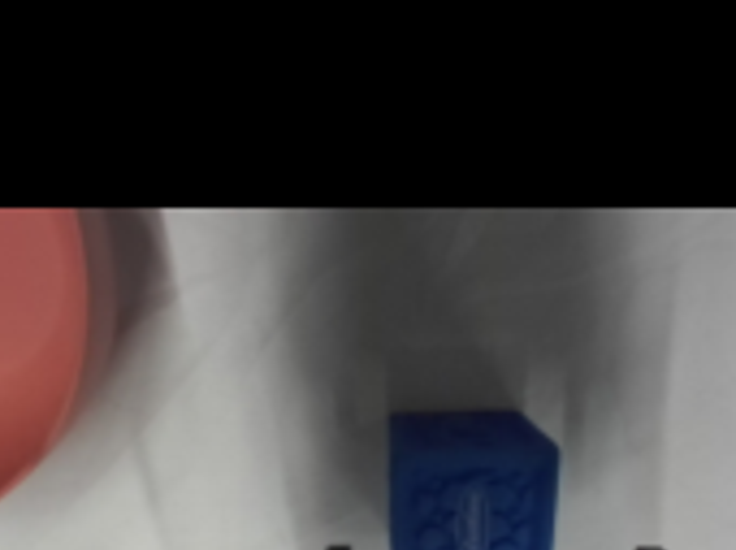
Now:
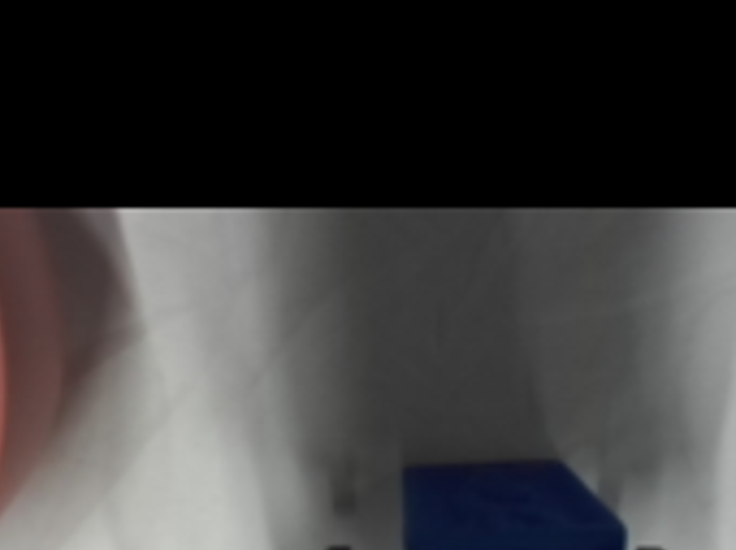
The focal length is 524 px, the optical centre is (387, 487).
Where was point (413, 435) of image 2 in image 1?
[397, 387]
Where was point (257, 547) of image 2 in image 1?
[266, 483]
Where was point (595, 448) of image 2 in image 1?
[547, 400]
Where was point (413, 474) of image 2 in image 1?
[398, 419]
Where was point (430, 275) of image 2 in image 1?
[413, 253]
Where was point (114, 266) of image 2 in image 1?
[154, 241]
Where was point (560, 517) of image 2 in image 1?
[512, 445]
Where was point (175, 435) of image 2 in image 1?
[199, 384]
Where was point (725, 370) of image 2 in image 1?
[651, 336]
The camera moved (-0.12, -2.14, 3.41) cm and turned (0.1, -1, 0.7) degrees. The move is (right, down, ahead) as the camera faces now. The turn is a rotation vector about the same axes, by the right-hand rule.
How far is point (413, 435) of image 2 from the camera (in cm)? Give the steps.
Same point in image 1: (397, 387)
Lens distortion: small
Corrected for the turn = (397, 387) rotated by (-0.1, 1, -0.7) degrees = (405, 388)
Parallax in y = 388 − 435 = -47 px
Pixels from centre = 388 − 487 = -99 px
Depth = (focal length × move down − pixels from centre × move ahead) ÷ parallax = (524 × (-2.14) − (-99) × 3.41) ÷ (-47) = (-1121.36 − (-337.59)) ÷ (-47) = -783.77 ÷ (-47) = 16.7 cm
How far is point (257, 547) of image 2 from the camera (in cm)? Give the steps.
Same point in image 1: (266, 483)
Lens distortion: small
Corrected for the turn = (266, 483) rotated by (-0.1, 1, -0.7) degrees = (276, 485)
Parallax in y = 485 − 547 = -62 px
Pixels from centre = 485 − 487 = -2 px
Depth = (focal length × move down − pixels from centre × move ahead) ÷ parallax = (524 × (-2.14) − (-2) × 3.41) ÷ (-62) = (-1121.36 − (-6.82)) ÷ (-62) = -1114.54 ÷ (-62) = 18.0 cm
